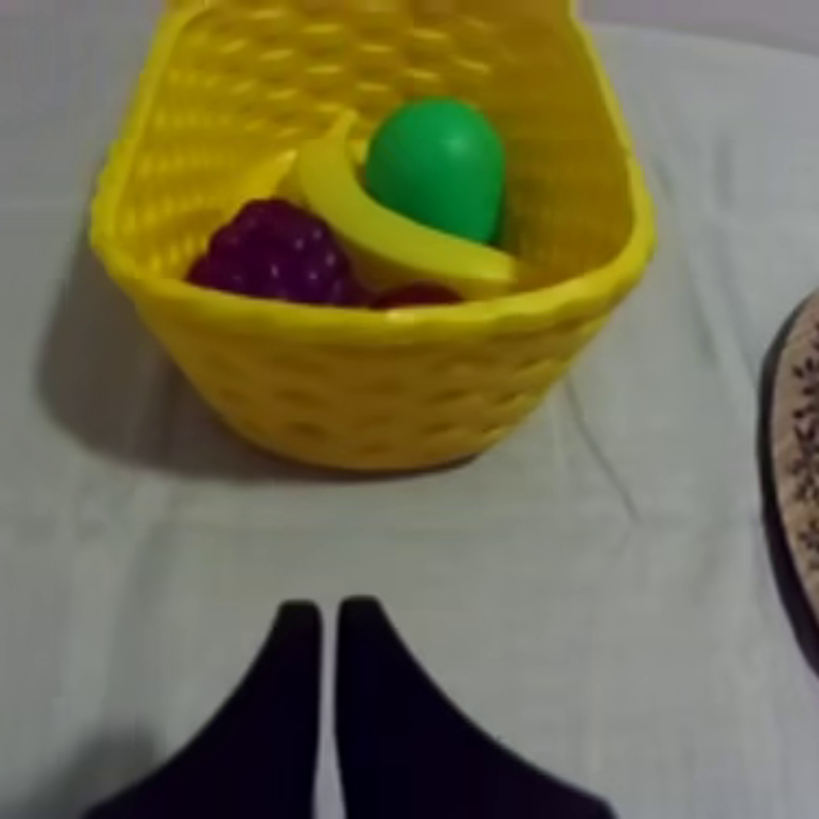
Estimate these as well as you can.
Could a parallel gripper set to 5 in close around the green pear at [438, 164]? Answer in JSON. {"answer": true}
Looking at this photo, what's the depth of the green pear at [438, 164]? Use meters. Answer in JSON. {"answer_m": 0.367}
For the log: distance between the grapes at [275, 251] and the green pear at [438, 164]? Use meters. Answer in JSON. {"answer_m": 0.098}
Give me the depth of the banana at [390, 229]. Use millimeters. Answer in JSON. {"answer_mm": 361}
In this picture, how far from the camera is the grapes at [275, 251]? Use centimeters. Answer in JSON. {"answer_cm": 32.2}
